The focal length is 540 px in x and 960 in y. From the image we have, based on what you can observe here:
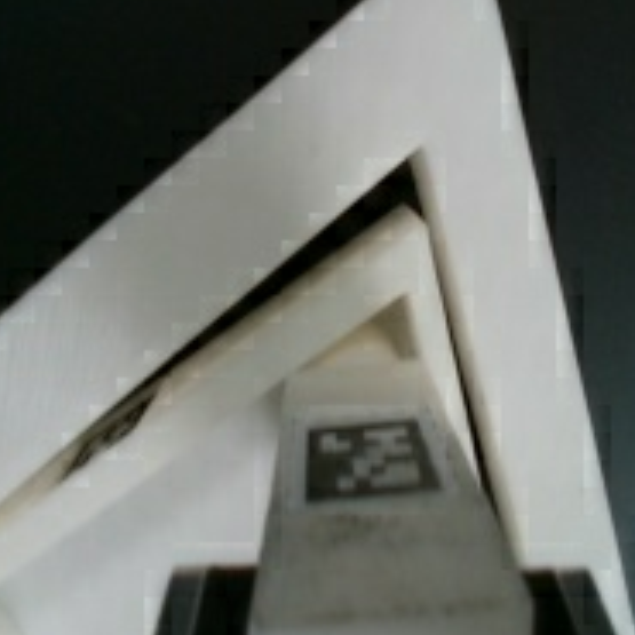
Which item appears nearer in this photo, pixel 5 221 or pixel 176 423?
pixel 176 423

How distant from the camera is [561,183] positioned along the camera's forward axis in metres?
0.14

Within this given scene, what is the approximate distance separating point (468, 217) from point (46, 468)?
9.6 cm

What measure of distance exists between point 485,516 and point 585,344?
0.302ft

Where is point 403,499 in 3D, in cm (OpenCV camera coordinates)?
(1.2, 1.4, 7.2)

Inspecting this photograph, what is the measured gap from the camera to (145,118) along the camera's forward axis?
13.6 centimetres

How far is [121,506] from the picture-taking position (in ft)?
0.48

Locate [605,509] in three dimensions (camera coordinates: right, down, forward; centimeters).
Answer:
(6.5, 2.4, 11.9)

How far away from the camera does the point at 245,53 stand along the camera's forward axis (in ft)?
0.44

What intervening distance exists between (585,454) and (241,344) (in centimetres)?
7.6

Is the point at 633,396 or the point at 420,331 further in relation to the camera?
the point at 633,396

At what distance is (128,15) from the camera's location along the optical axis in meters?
0.13

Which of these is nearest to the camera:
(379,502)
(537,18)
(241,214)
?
(379,502)

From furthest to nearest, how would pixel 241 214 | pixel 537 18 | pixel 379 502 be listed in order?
pixel 537 18 → pixel 241 214 → pixel 379 502

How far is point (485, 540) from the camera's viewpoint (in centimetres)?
6.4

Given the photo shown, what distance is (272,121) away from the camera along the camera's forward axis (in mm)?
109

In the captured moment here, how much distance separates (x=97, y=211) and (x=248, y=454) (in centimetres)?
5.1

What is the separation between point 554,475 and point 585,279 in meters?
0.04

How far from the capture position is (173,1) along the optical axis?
133 mm

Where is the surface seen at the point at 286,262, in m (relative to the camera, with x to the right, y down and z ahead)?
(-0.007, -0.007, 0.130)

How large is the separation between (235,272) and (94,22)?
0.179ft

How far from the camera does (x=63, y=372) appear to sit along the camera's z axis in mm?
115

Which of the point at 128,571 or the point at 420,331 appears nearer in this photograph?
the point at 420,331
